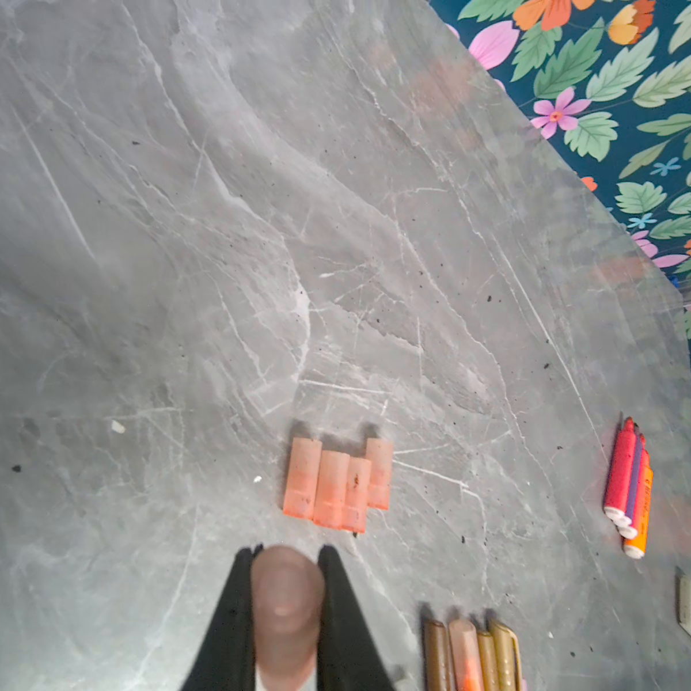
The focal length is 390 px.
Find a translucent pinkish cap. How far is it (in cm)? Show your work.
Position in the image: (287, 603)
Edges: (252, 617), (320, 617)
Span in the image = 320 - 252 = 68 px
True span ~ 1.3 cm
Depth = focal length * true span / span in the image = 390 * 1.3 / 68 = 7.5 cm
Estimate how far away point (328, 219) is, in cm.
24.5
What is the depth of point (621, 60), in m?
0.393
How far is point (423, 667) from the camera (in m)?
0.230
